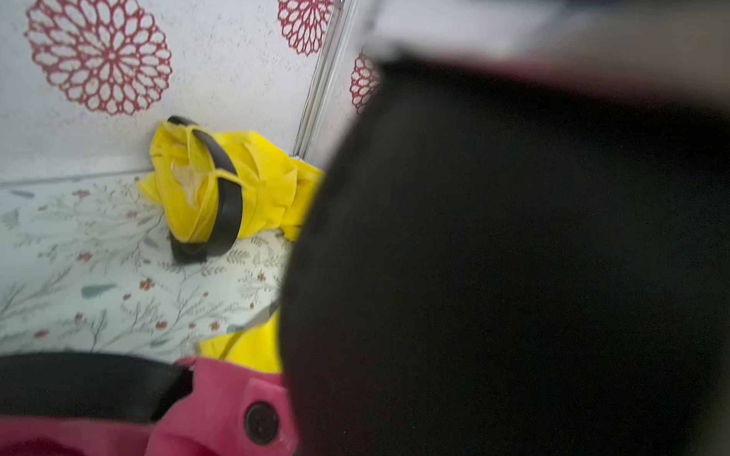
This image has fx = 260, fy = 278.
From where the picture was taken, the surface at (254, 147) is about 447 millimetres away.
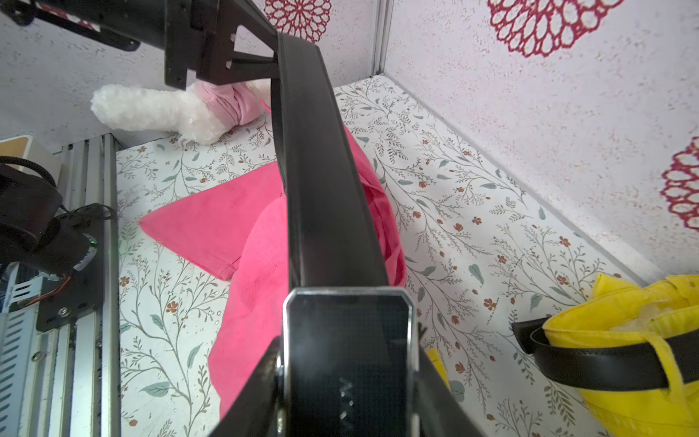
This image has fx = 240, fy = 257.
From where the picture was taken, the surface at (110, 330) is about 332 millimetres away.
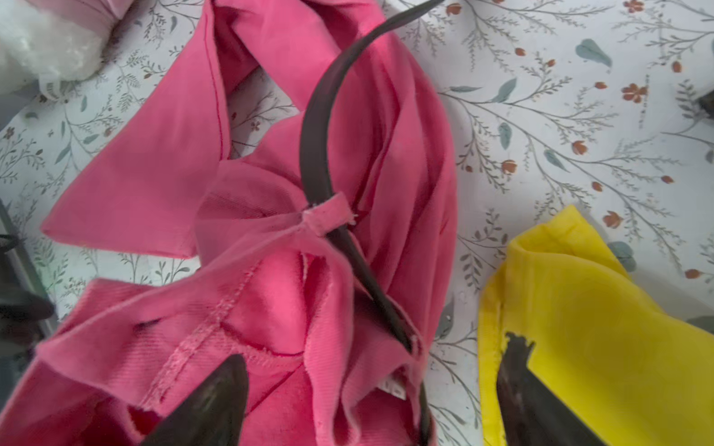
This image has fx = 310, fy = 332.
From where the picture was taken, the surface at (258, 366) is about 150 millimetres away.
